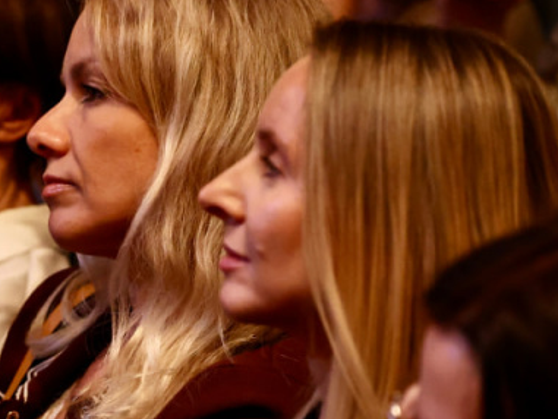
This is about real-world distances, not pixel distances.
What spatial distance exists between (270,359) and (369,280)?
0.75 m

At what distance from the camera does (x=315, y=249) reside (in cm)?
280

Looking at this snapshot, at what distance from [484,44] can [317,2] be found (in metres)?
0.94

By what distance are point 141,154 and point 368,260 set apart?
1045 mm

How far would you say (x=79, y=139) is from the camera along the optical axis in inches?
151

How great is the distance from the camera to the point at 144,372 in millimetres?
3528

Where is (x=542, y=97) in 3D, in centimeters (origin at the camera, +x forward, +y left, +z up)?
(289, -22, 9)

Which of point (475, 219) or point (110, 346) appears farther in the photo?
point (110, 346)

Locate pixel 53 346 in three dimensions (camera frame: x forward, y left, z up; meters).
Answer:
(4.05, 0.27, -0.16)

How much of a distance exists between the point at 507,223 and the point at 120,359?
93 centimetres

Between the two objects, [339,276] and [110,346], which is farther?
[110,346]

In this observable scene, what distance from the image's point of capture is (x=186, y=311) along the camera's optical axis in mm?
3634

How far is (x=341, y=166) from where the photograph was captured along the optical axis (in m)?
2.80

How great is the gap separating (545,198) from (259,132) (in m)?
0.33

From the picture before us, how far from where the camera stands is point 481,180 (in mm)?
2786

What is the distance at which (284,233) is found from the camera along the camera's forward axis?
295 cm

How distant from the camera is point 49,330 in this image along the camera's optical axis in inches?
165

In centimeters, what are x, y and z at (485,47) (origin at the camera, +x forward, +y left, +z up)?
(291, -17, 14)

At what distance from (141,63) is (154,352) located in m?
0.36

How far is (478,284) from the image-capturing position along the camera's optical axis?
2.20 meters
